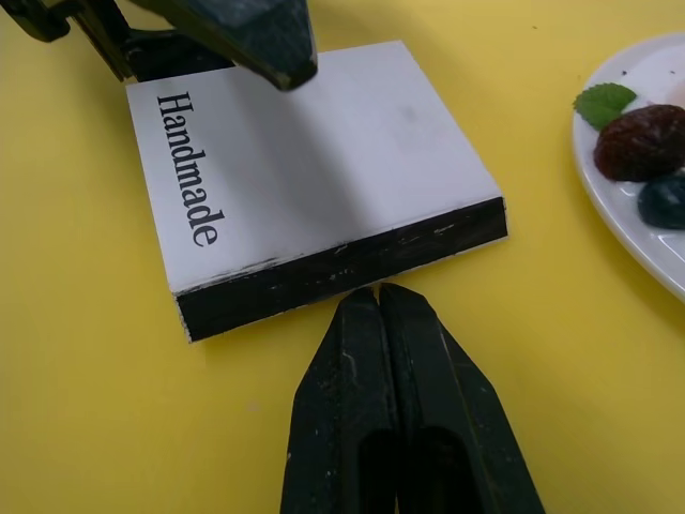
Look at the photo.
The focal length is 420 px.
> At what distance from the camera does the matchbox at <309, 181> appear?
Approximately 10.3 centimeters.
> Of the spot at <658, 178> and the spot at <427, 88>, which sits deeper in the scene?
I think the spot at <427, 88>.
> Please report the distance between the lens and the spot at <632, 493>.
That's 7.8 centimeters.
